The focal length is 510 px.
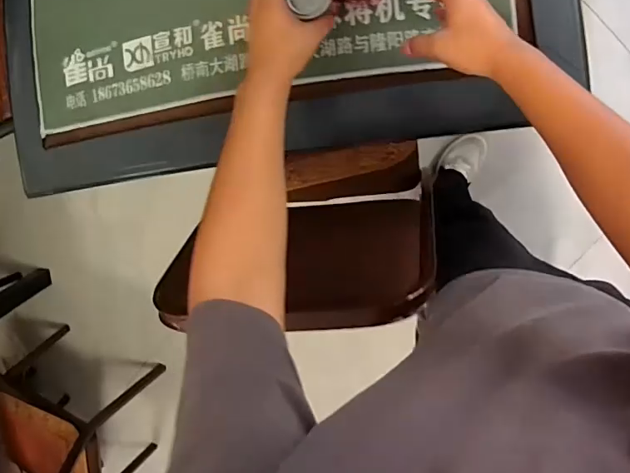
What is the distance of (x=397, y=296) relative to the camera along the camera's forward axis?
0.618m

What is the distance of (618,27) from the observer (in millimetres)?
1187

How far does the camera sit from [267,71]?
1.631ft

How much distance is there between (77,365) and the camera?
1.932 m

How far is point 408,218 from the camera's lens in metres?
0.729

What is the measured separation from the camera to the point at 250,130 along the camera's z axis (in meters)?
0.483

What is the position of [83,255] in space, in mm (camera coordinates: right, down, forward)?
(-952, 89, 1933)

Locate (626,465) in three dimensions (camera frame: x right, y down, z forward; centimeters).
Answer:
(16.9, 13.7, 23.1)

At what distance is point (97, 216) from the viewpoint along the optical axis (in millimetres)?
1916

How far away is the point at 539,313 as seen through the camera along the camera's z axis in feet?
1.535

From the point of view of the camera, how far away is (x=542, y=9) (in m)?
0.580

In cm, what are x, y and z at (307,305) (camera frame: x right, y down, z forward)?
(-1.0, 8.4, 61.9)
